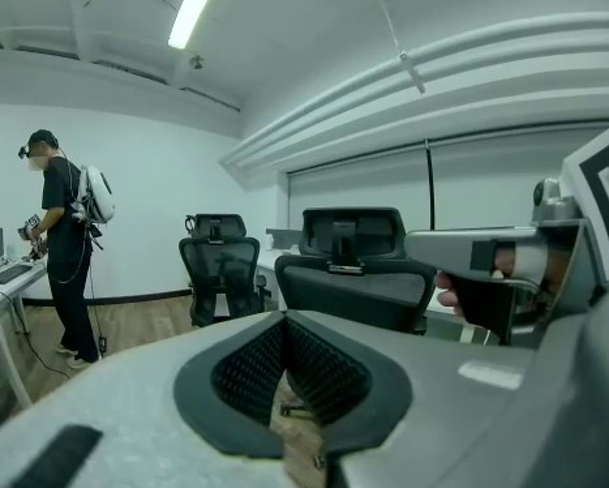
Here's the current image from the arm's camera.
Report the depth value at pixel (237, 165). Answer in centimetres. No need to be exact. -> Depth: 265cm.
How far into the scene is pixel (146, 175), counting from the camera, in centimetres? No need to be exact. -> About 187cm from the camera.
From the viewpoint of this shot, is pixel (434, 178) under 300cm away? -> yes
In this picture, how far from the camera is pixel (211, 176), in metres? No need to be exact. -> Approximately 2.50m.
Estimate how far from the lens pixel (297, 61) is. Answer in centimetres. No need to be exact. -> Maybe 188cm.
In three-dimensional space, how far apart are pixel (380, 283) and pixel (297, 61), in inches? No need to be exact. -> Close to 108in.
